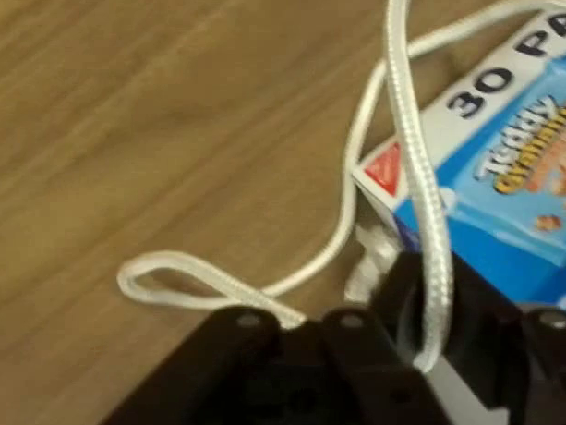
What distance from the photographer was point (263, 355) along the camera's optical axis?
12.3 centimetres

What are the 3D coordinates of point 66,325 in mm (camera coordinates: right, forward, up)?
(-102, 324, -53)

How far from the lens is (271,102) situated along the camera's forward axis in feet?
1.004

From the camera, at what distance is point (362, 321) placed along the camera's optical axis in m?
0.130

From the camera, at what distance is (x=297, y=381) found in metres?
0.119

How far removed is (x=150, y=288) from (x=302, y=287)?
8.4cm

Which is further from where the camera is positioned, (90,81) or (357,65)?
(357,65)

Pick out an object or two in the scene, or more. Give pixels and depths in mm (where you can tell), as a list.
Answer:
- strings (406, 93)
- blue box (541, 231): 251 mm

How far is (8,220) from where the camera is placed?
0.287m

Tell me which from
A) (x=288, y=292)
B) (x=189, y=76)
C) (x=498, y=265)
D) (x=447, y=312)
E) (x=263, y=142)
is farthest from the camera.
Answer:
(x=288, y=292)

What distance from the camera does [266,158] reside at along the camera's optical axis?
0.320 meters

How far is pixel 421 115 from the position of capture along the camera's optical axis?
0.325 m

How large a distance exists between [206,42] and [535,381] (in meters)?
0.201

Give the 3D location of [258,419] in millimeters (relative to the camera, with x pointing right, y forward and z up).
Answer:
(-4, 118, -36)

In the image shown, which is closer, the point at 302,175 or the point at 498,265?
the point at 498,265

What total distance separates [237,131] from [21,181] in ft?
0.307

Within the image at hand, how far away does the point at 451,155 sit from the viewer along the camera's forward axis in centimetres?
29.8

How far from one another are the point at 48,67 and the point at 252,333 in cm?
17.9
